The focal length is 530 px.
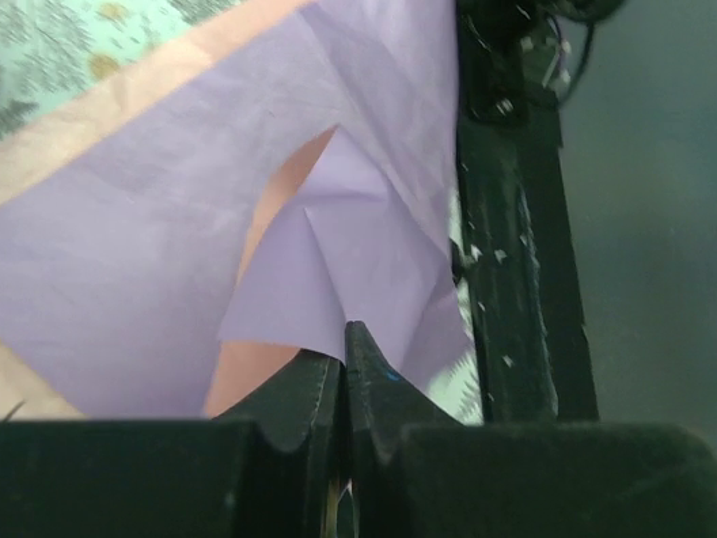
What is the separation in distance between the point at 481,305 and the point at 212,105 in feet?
0.888

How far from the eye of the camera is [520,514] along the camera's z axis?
31 mm

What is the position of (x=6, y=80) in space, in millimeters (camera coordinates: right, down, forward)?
(-223, -119, 328)

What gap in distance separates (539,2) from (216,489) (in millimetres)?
482

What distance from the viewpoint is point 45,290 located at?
1.040 feet

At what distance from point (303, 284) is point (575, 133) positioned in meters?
0.498

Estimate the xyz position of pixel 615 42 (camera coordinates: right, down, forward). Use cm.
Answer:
(29.5, -26.0, 60.9)

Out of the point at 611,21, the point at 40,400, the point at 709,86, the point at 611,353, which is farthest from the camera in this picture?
the point at 709,86

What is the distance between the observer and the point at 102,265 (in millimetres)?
334

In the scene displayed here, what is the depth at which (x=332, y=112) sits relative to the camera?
1.402 feet

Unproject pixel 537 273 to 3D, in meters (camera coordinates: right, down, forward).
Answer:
(0.164, 0.004, 0.491)

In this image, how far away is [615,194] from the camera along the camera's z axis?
1.838ft

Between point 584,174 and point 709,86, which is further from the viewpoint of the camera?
point 709,86

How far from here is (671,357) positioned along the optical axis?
1.817 feet

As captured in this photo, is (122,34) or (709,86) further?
(709,86)

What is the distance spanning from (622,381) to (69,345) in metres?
0.478

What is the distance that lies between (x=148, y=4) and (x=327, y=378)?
37.9cm

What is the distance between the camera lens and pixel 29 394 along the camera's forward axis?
0.993 ft

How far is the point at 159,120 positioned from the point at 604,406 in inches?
17.95

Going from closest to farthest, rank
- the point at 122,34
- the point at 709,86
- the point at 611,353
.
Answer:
the point at 122,34, the point at 611,353, the point at 709,86

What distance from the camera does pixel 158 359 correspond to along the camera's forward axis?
33.7 cm

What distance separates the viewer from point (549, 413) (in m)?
0.467

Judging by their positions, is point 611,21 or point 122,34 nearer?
point 122,34
